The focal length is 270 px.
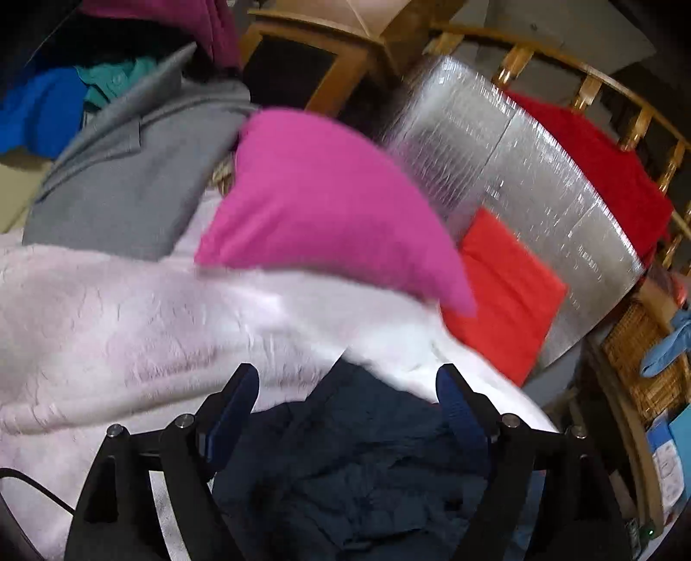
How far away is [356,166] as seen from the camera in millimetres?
274

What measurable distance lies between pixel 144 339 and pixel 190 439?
0.19 m

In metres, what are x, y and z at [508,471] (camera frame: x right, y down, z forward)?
(0.043, 0.046, 0.048)

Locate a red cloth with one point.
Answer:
(605, 164)

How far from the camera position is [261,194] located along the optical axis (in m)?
0.22

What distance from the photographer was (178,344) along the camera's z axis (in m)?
0.21

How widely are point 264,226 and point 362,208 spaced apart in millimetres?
99

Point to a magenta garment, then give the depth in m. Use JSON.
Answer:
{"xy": [320, 203], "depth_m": 0.239}

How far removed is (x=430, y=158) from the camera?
66.2 cm

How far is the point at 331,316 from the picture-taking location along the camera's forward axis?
1.162 ft

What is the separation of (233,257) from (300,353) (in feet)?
0.44

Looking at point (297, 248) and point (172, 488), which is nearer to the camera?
point (172, 488)

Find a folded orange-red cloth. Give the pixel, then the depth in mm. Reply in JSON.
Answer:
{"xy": [505, 294], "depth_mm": 602}

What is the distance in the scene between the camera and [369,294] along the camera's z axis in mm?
366

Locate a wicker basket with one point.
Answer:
(639,358)

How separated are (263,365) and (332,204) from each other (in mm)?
172

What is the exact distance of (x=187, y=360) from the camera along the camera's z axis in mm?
207

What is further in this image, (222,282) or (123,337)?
(222,282)

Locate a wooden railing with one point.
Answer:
(639,117)

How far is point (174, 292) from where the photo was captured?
0.26 m

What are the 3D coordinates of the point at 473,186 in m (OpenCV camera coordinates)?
(0.367, -0.316, 0.652)

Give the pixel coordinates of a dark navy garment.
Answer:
(359, 466)

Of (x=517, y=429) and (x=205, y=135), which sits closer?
(x=517, y=429)
